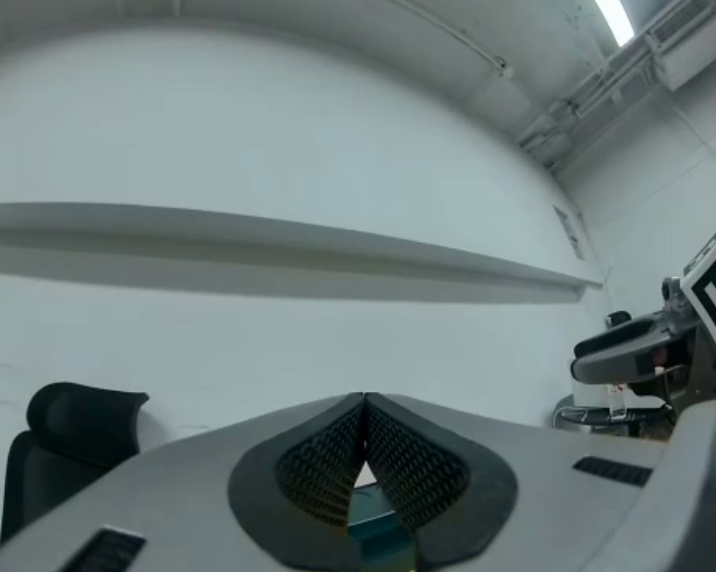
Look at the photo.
Estimate depth: the surface at x=405, y=299.
[A] 16 inches [B] 7 inches [C] 71 inches [D] 33 inches
D
Say the depth of the surface at x=177, y=411.
[A] 37 inches [B] 18 inches
B
How much farther than the surface at x=216, y=141 is the surface at x=315, y=102 from the camera?
[A] 20 inches [B] 9 inches
B
checking depth order, the surface at x=313, y=260 or the surface at x=169, y=353 nearer the camera?
[A] the surface at x=169, y=353 [B] the surface at x=313, y=260
A
